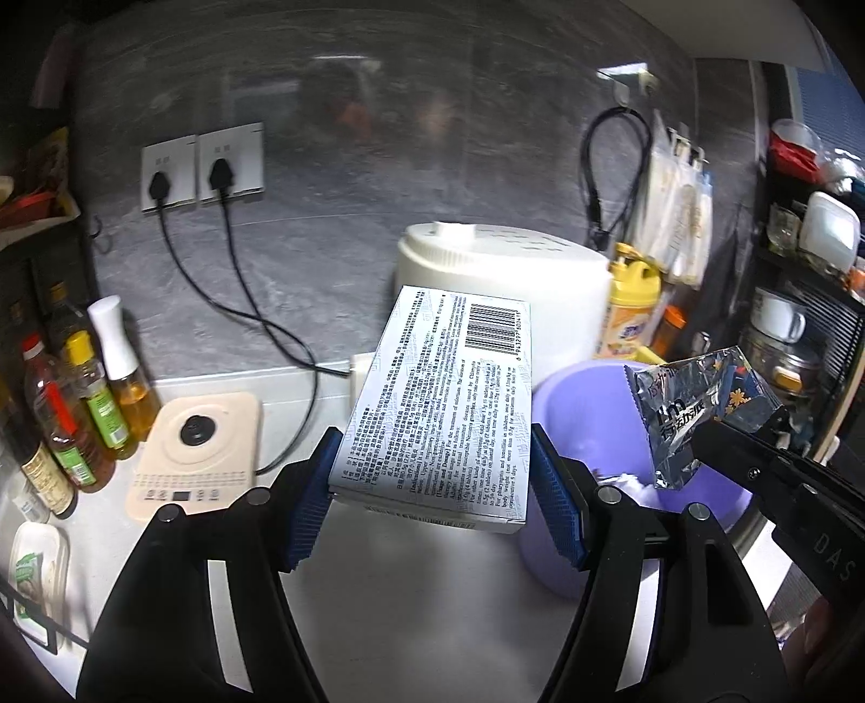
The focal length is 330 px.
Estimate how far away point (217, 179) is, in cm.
29.4
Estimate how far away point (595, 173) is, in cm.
45.5
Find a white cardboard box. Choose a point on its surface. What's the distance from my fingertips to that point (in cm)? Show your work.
Where the fingertips would meet: at (431, 434), depth: about 13.1 cm
White cardboard box: at (433, 445), depth: about 10.1 cm
Ahead = object depth - fingertip depth = 10.1 - 13.1 = -3.0 cm
Right of the fingertips: about 0.1 cm
Down from the fingertips: about -0.4 cm
Total distance = sqrt(ahead^2 + right^2 + down^2) = sqrt((-3.0)^2 + 0.1^2 + (-0.4)^2) = 3.0 cm
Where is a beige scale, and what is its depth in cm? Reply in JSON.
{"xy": [196, 464], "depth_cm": 29.9}
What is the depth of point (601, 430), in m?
0.300
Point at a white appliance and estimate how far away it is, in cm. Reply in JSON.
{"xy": [560, 277], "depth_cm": 24.5}
